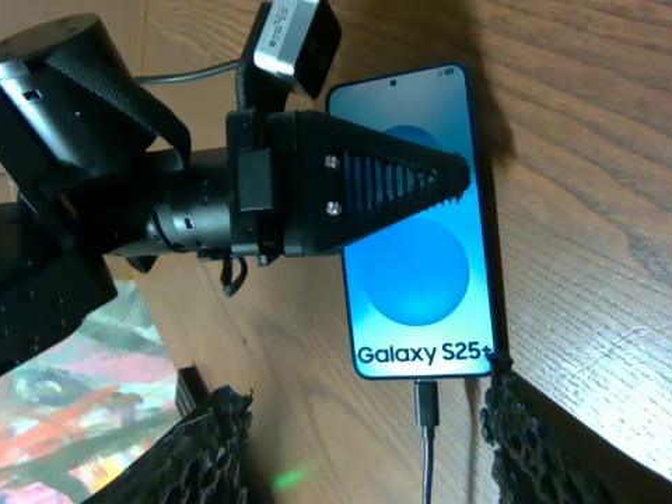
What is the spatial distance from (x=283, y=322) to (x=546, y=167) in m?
0.267

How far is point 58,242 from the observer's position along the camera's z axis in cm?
21.4

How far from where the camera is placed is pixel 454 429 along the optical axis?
253 millimetres

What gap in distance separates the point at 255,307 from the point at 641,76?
1.194ft

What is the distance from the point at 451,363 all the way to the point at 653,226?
107 millimetres

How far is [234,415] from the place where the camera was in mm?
97

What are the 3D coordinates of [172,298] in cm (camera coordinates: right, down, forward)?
(-23.8, 6.9, 67.1)

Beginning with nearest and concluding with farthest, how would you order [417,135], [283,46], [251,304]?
[283,46], [417,135], [251,304]

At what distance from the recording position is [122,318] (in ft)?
3.179

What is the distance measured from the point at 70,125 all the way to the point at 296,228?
10.5 cm

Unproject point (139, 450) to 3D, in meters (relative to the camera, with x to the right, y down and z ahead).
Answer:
(-0.500, 0.505, 1.166)

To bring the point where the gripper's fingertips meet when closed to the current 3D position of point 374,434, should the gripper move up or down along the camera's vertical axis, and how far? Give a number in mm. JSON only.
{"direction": "down", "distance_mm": 91}

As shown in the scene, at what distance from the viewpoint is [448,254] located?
0.744 feet

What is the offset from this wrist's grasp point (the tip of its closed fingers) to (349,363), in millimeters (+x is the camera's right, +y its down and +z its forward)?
(7, 46, 235)

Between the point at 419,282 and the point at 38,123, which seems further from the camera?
the point at 419,282

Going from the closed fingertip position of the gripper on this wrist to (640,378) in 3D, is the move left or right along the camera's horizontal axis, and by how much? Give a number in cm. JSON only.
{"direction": "right", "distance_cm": 11.7}

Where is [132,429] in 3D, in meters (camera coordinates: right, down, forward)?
(-0.498, 0.434, 1.122)

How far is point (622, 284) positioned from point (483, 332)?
0.212ft

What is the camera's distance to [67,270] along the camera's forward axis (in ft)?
0.703

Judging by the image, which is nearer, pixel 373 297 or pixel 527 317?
pixel 527 317

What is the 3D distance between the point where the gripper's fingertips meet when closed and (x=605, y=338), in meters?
0.141

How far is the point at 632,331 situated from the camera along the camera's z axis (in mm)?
176

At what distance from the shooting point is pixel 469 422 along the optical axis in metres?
0.245

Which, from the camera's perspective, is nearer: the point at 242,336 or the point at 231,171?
the point at 231,171

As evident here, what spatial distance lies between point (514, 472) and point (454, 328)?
14.3 centimetres

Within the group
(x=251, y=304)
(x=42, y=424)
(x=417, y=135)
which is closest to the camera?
(x=417, y=135)

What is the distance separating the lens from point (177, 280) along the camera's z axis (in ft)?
2.122
